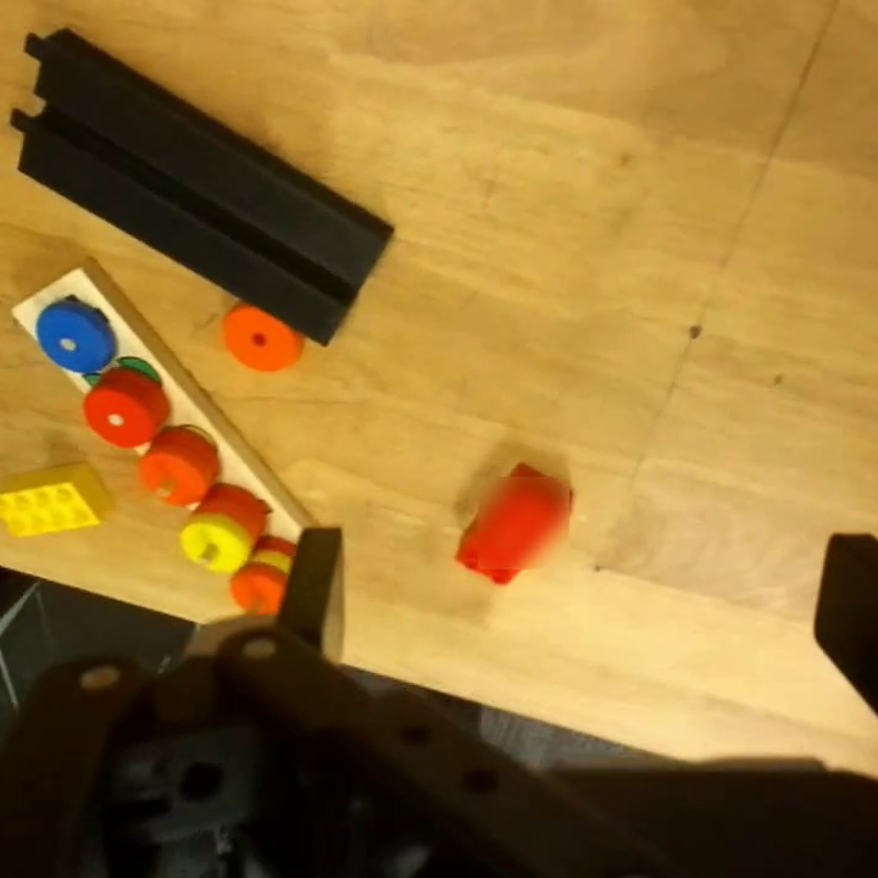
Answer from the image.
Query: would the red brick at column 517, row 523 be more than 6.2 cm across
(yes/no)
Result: no
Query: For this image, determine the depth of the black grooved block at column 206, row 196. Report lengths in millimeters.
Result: roughly 369 mm
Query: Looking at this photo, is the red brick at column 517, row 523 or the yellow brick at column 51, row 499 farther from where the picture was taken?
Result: the yellow brick
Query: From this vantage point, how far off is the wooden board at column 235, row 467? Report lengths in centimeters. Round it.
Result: roughly 47 cm
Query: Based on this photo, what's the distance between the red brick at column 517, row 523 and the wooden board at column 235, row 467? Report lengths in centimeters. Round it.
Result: roughly 15 cm
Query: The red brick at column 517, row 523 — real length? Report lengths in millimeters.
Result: roughly 64 mm
